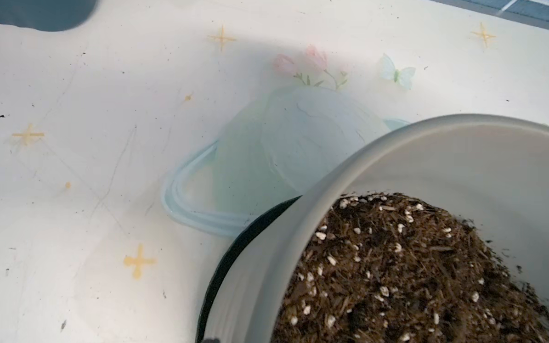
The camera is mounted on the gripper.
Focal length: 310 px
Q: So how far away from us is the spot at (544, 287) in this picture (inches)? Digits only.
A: 7.3
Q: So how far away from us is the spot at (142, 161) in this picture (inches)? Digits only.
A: 9.9
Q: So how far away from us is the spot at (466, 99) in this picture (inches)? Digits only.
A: 15.0
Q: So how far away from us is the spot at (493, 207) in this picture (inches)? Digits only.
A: 7.0
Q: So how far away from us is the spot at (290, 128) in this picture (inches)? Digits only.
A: 11.9
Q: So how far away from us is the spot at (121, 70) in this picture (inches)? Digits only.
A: 10.7
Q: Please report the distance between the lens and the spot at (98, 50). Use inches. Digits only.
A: 10.6
